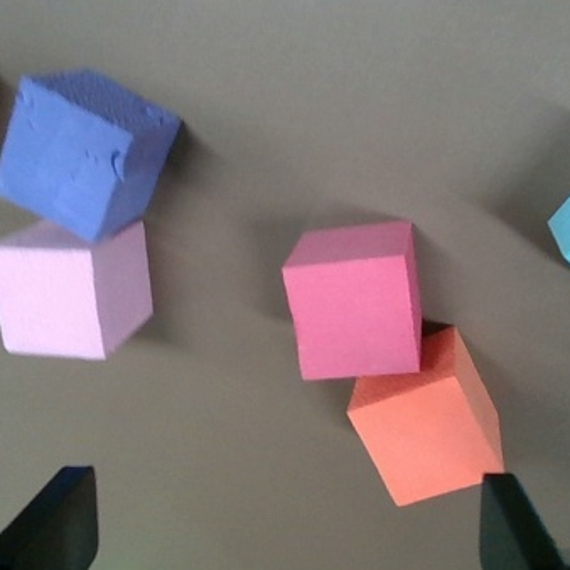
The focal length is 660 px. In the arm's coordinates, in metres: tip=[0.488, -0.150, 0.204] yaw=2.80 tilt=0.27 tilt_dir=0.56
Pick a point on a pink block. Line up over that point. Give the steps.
Pink block: pixel (349, 277)
Spot straight below the gripper: (362, 296)
Offset right in the picture ≈ -0.006 m
Offset up in the picture ≈ 0.010 m
Picture right, in the arm's axes = (cos(yaw), sin(yaw)) = (cos(2.80), sin(2.80)) = (-0.942, 0.335)
Picture up, in the arm's axes = (-sin(yaw), cos(yaw)) = (-0.335, -0.942)
Move = offset right × picture right + offset up × picture up = -0.006 × (-0.942, 0.335) + 0.010 × (-0.335, -0.942) = (0.002, -0.011) m
New position = tip + move = (0.488, -0.150) + (0.002, -0.011) = (0.490, -0.161) m
Distance to move = √(0.002² + (-0.011)²) = 0.011 m
Lined up already (within 0.02 m)? 0.011 < 0.02, so yes
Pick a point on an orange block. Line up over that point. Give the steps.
Orange block: pixel (429, 429)
Spot straight below the gripper: (362, 296)
Offset right in the picture ≈ 0.033 m
Offset up in the picture ≈ -0.070 m
Picture right, in the arm's axes = (cos(yaw), sin(yaw)) = (cos(2.80), sin(2.80)) = (-0.942, 0.335)
Picture up, in the arm's axes = (-sin(yaw), cos(yaw)) = (-0.335, -0.942)
Move = offset right × picture right + offset up × picture up = 0.033 × (-0.942, 0.335) + (-0.070) × (-0.335, -0.942) = (-0.008, 0.077) m
New position = tip + move = (0.488, -0.150) + (-0.008, 0.077) = (0.480, -0.073) m
Distance to move = √((-0.008)² + 0.077²) = 0.077 m
Lined up already (within 0.02 m)? 0.077 ≥ 0.02, so no
